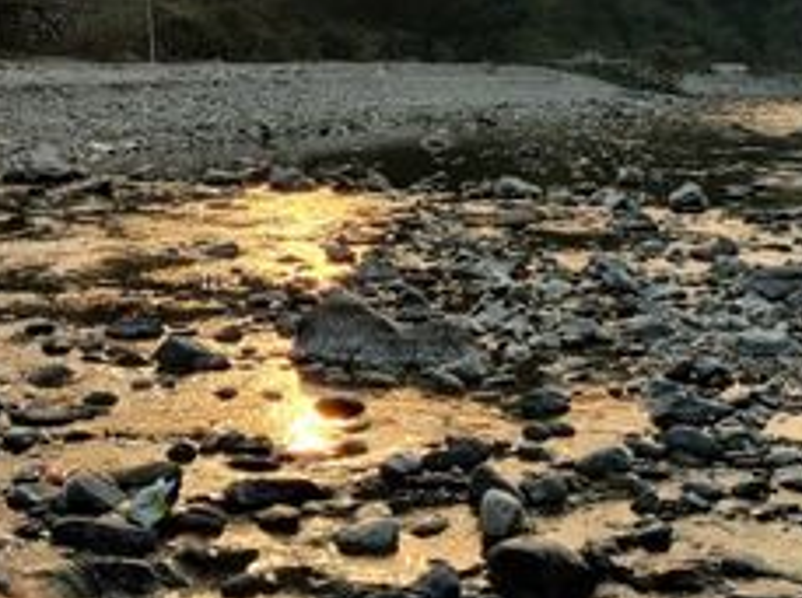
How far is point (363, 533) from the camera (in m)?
7.402
